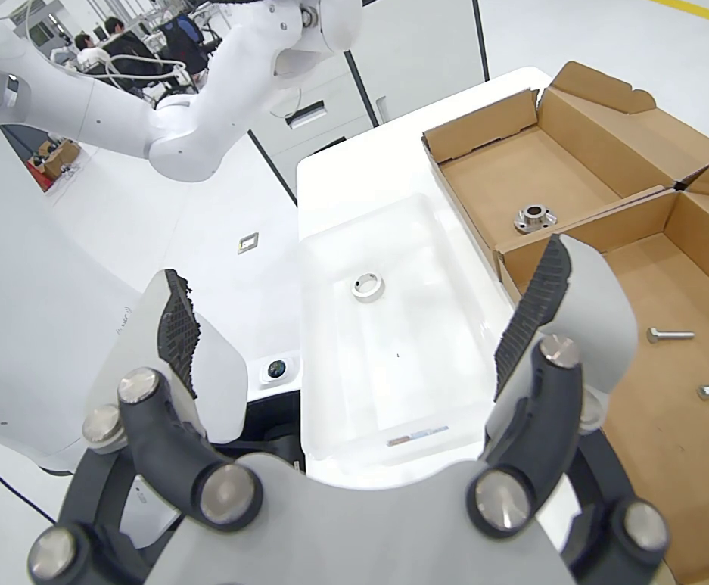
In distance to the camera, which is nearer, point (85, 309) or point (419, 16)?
point (85, 309)

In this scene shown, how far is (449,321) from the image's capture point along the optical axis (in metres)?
0.467

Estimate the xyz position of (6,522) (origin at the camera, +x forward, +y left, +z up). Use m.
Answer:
(1.681, 1.568, -1.041)

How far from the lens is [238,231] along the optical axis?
2.183m

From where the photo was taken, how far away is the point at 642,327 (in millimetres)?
367

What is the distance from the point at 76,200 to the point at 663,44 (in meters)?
5.149

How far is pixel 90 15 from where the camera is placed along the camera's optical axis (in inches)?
196.14

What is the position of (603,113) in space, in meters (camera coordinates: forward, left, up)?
(0.528, -0.403, 0.287)

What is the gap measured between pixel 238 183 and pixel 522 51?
214.6cm

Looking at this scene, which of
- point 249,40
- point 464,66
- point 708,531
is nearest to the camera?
point 708,531

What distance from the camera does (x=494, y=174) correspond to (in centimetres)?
58.6

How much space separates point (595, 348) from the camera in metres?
0.075

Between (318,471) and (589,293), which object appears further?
(318,471)

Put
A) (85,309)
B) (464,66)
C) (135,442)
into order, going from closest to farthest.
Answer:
(135,442), (85,309), (464,66)

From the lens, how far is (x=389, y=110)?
1.080 meters

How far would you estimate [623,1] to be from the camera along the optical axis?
2.030 m

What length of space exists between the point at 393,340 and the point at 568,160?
0.404 meters

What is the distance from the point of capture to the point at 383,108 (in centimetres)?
107.4

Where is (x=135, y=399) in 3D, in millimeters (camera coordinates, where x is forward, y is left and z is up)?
(77, 44, -21)

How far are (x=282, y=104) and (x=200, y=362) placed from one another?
0.830 metres

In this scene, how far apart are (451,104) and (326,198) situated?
13.90 inches

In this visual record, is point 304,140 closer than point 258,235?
Yes

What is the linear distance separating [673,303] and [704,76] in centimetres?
197.1
